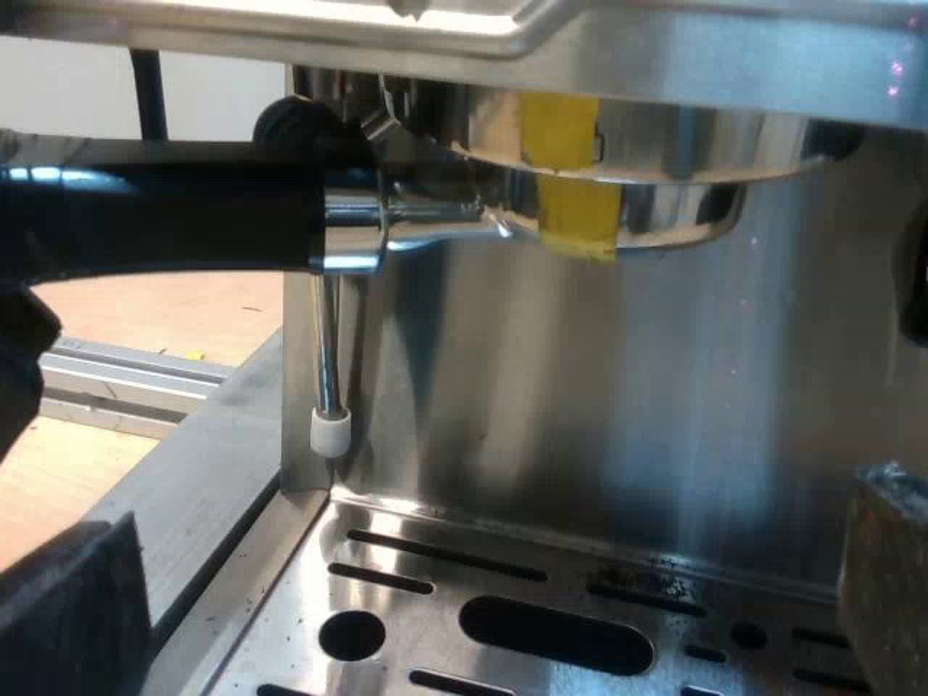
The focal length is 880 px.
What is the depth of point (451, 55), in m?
0.120
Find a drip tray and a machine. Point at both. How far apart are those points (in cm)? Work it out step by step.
Drip tray: pixel (387, 602), depth ≈ 26.9 cm
Machine: pixel (548, 435), depth ≈ 28.6 cm
Difference across the image ≈ 7.0 cm
Depth difference = 28.6 − 26.9 = 1.7 cm
Straight-line distance = √(difference across the image² + depth difference²) = √(7.0² + 1.7²) = 7.2 cm
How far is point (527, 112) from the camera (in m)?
0.138
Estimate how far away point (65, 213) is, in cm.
16.6
